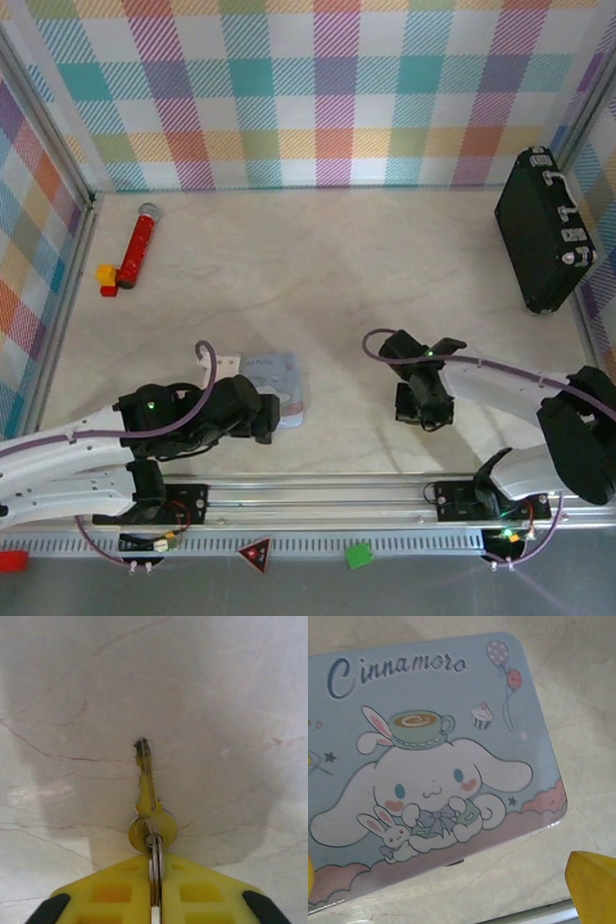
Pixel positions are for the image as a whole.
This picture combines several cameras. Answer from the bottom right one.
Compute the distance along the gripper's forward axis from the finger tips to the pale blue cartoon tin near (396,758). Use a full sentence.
The approach-axis offset between the TCP and the pale blue cartoon tin near (396,758) is 59 millimetres.

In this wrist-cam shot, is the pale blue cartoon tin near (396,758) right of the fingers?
no

